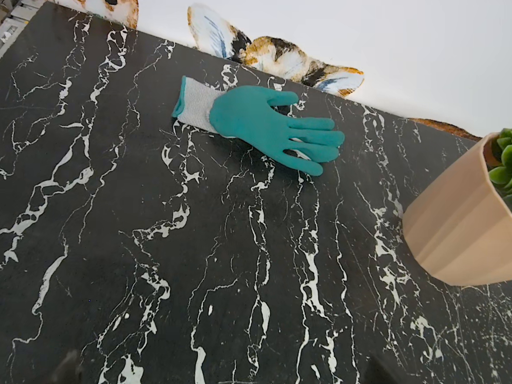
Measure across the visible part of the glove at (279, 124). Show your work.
True size ≈ 21.4 cm
Edge pixels: (183, 84), (338, 149)
Size in the image = √((338 - 183)² + (149 - 84)²) = 168 px
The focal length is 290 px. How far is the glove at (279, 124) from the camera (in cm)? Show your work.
Depth = focal length × true size / size in the image = 290 × 21.4 / 168 = 36.9 cm
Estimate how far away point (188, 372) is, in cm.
24.5
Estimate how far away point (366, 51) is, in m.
0.450
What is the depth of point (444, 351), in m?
0.310
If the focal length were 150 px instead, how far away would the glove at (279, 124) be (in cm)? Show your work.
Depth = focal length × true size / size in the image = 150 × 21.4 / 168 = 19.1 cm
